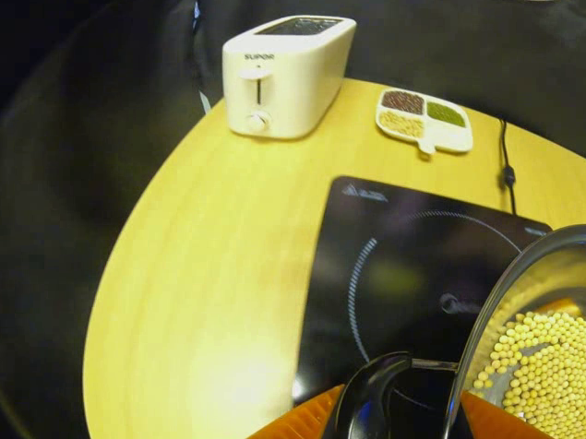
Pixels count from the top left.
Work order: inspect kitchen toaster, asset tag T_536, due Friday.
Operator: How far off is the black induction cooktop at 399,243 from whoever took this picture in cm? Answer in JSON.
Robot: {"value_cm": 23.6}
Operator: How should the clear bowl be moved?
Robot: Keep it level to avoid spills.
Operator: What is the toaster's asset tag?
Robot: T_536
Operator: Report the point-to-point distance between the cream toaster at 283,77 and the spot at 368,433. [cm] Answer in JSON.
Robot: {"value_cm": 34.8}
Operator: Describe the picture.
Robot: A white toaster, a small divided dish of beans and grains, and a black cooktop sit on a light wooden table, with a clear container of yellow beans at the right.
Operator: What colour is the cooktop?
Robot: The cooktop is black.
